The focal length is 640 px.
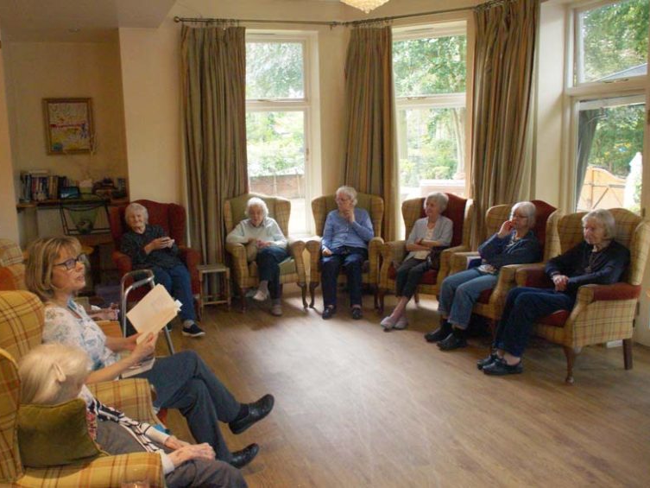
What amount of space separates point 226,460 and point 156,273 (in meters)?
2.54

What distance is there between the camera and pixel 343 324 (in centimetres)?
513

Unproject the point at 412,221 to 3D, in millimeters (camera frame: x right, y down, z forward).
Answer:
(773, -199, 5656)

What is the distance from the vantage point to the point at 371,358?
4285 mm

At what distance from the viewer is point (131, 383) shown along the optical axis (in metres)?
2.32

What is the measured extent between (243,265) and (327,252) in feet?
2.38

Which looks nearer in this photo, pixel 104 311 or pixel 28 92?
pixel 104 311

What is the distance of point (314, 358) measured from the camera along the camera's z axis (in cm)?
434

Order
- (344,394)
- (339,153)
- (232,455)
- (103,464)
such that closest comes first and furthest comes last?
(103,464) → (232,455) → (344,394) → (339,153)

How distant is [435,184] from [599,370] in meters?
2.58

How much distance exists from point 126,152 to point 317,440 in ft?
12.3

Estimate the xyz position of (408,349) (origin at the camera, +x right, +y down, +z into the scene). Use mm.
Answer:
(585, 736, 4461)

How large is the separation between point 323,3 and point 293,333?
10.4 feet

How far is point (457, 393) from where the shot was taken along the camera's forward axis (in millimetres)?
3662

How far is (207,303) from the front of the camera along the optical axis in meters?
5.75

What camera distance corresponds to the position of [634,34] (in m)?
4.47

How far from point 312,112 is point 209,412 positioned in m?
4.16

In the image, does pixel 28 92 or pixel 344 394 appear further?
pixel 28 92

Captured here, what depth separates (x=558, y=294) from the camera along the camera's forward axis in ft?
12.9

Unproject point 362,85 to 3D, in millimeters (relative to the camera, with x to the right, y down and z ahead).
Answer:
(354, -1474, 5953)

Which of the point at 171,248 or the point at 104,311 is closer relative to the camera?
the point at 104,311

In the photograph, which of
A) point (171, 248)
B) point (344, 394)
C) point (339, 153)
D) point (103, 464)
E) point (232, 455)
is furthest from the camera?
point (339, 153)

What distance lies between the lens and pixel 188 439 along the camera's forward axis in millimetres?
3170
